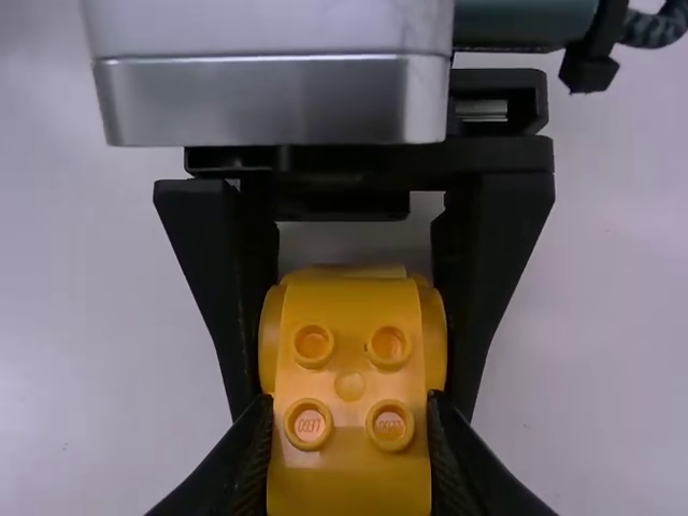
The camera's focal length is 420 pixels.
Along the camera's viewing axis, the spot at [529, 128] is 10.8 centimeters out.
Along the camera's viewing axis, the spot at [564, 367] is 14.3 centimeters out.
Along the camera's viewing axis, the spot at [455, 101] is 10.9 centimeters out.
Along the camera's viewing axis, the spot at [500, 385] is 14.2 centimeters out.
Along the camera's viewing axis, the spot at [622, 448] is 13.0 centimeters out.
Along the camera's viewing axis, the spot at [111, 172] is 20.0 centimeters out.
